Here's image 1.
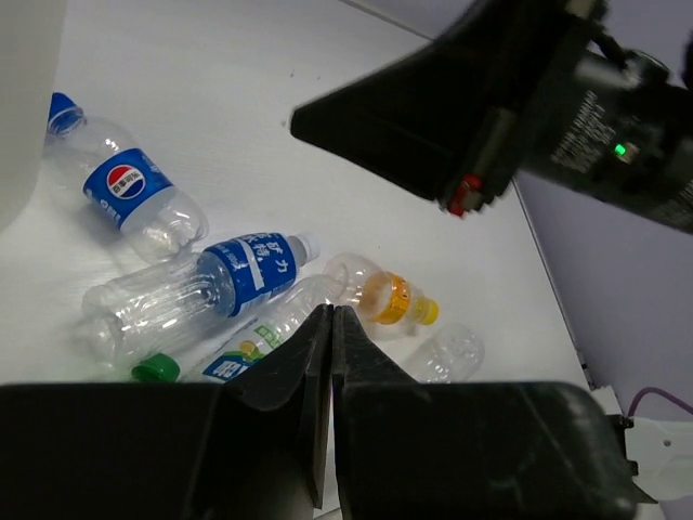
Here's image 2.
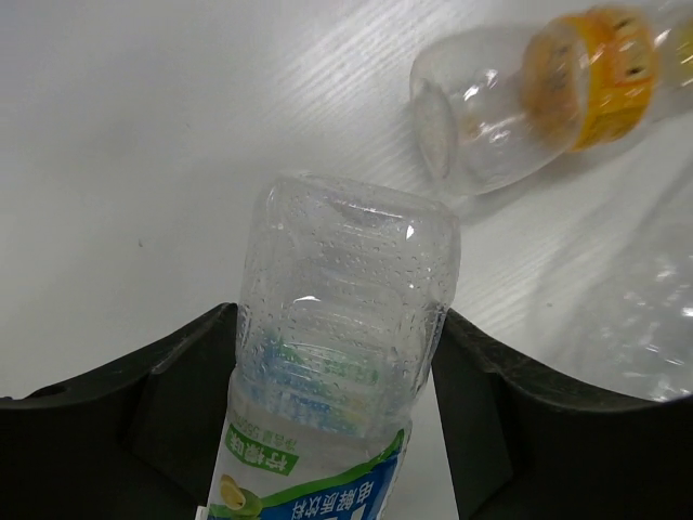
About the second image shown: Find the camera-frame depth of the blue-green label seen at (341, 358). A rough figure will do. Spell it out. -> Thirteen centimetres
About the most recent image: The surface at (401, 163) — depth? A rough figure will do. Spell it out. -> Twenty-two centimetres
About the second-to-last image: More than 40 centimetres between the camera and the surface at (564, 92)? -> No
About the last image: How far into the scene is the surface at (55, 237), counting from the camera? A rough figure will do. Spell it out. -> Twenty-three centimetres
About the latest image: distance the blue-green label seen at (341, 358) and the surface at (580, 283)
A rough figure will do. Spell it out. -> Sixteen centimetres
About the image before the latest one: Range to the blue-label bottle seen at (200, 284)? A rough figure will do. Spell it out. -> Thirty-seven centimetres
